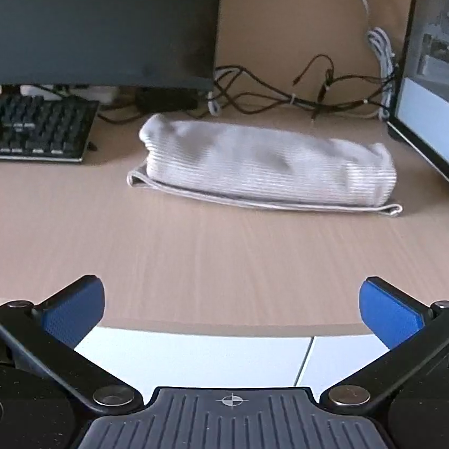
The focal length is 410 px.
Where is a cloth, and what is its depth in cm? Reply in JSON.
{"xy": [209, 161], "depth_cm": 44.1}
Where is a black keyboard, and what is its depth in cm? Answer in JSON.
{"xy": [14, 128], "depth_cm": 51.0}
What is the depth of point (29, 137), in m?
0.499
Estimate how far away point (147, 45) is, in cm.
52.7
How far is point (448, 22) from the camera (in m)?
0.527
